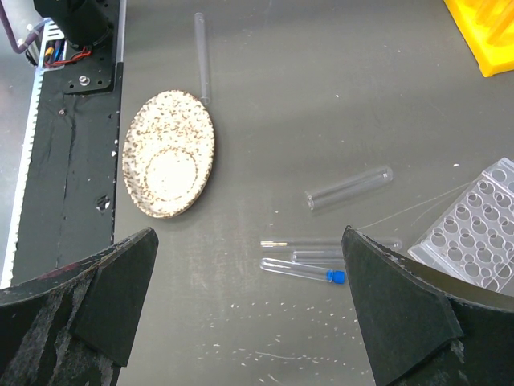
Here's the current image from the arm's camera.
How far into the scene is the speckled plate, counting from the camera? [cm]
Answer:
38.8
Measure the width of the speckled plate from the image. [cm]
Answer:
11.3
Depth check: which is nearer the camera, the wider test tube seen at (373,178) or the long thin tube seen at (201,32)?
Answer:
wider test tube
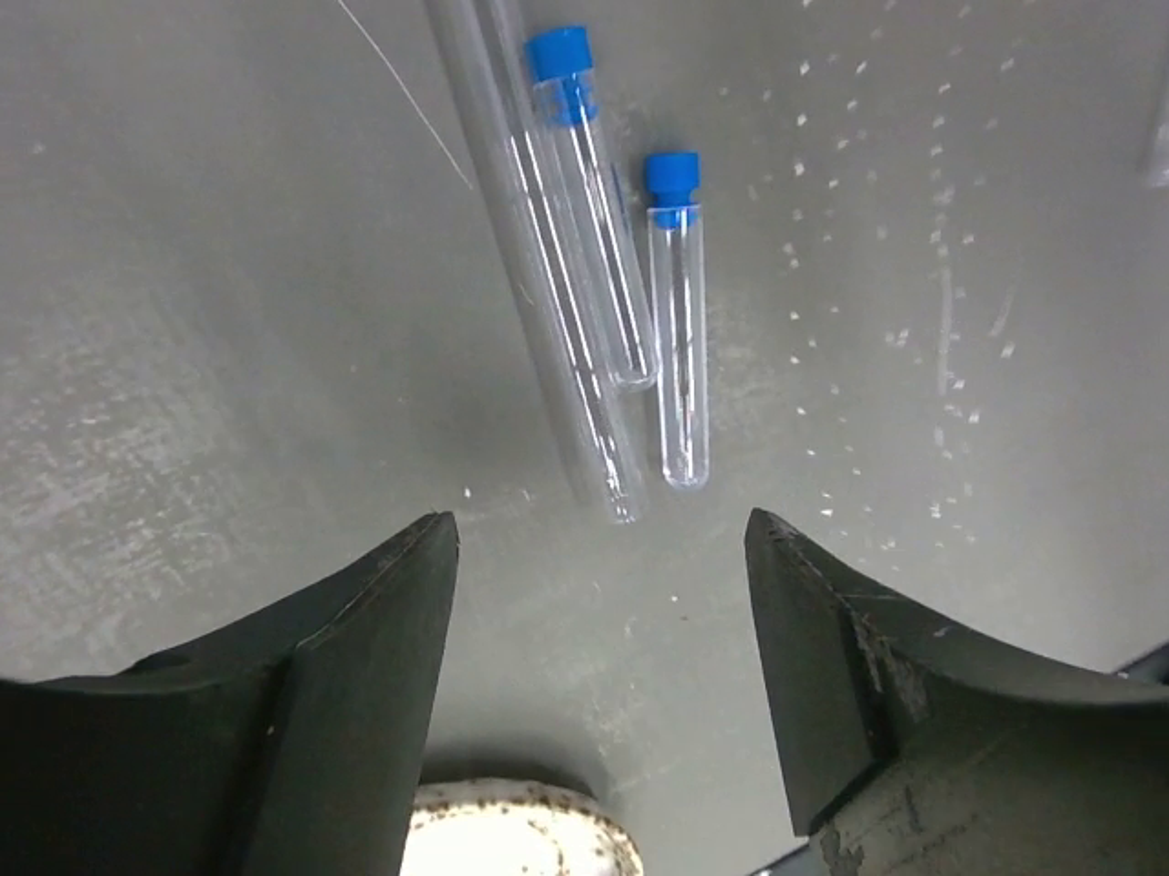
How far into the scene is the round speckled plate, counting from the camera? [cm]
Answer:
22.0
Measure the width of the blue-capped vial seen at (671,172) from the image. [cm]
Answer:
1.4
